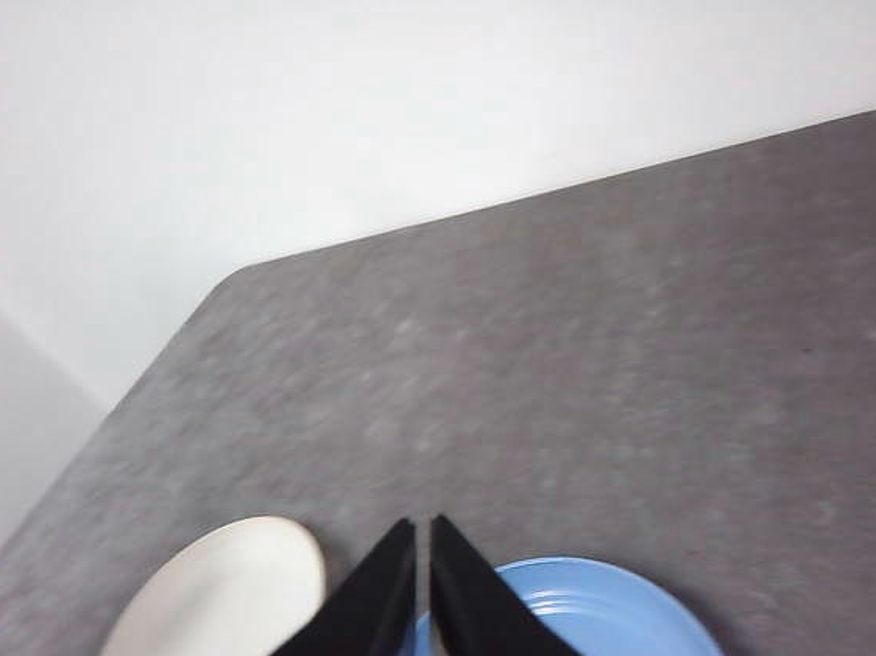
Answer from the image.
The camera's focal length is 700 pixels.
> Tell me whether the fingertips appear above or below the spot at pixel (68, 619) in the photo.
Above
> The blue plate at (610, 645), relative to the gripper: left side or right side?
Right
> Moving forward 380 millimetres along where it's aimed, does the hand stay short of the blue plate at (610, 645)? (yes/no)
No
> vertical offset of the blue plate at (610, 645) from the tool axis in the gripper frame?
Down: 202 millimetres
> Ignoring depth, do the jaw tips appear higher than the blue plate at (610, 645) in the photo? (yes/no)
Yes
